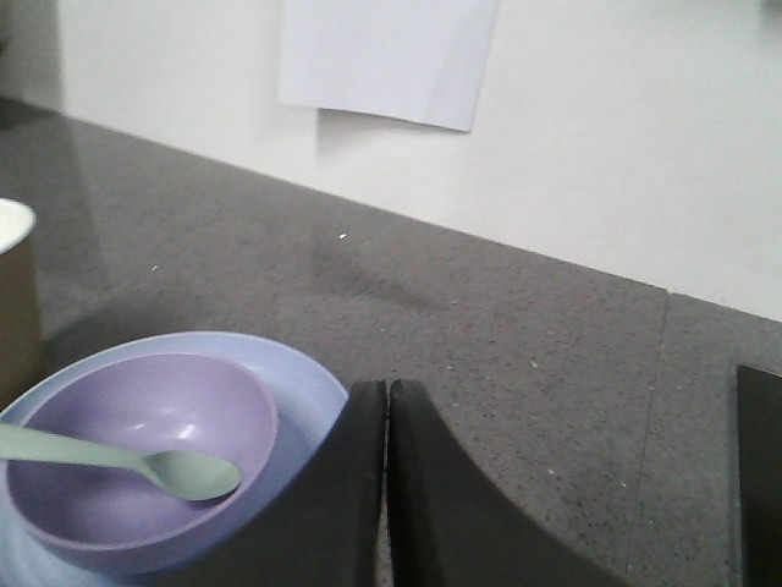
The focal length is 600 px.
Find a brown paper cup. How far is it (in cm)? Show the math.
Location: (20, 318)
Opposite edges: (21, 204), (21, 393)
Span in the image = 393 − 204 = 189 px
Physical span ≈ 12.3 cm
Depth = focal length × physical span / span in the image = 600 × 12.3 / 189 = 39.0 cm
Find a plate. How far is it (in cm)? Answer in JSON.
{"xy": [310, 398], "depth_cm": 42.2}
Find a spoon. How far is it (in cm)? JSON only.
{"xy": [191, 476], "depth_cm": 35.4}
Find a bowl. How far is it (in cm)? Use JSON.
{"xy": [104, 520], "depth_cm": 33.9}
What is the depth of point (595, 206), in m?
0.62
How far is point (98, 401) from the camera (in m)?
0.37
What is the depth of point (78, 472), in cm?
35.2
